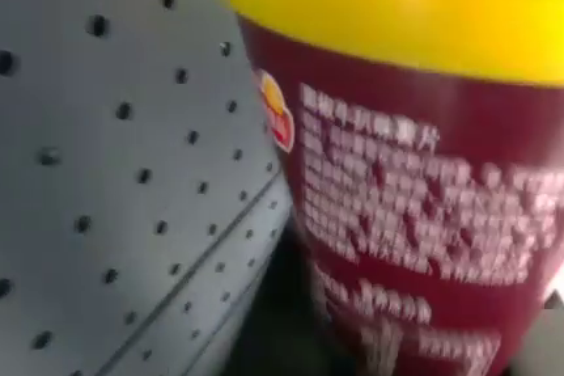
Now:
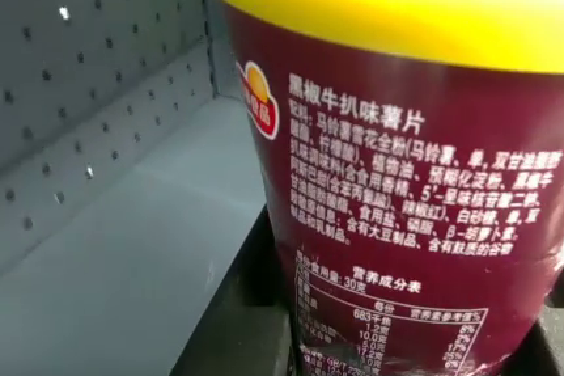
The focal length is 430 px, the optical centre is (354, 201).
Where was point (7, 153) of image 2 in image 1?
[232, 219]
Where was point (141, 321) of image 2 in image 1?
out of view
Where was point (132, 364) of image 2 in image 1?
out of view
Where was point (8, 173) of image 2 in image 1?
[229, 242]
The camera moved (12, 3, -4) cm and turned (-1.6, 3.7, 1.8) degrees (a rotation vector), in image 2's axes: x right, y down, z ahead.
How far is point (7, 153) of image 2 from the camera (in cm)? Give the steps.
Same point in image 1: (232, 219)
Lens distortion: small
Corrected for the turn = (232, 219) rotated by (1.6, -3.7, -1.8) degrees = (202, 212)
Shift in x = 202 − 7 = 195 px
Pixels from centre = 202 − 354 = -152 px
Depth = (focal length × move right − pixels from centre × move ahead) ÷ shift = (430 × 12 − (-152) × (-4)) ÷ 195 = (5160 − 608) ÷ 195 = 4552 ÷ 195 = 23.3 cm
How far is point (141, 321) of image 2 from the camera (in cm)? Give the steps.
Same point in image 1: out of view, so can't triangulate
Estimated depth ≈ 21.4 cm
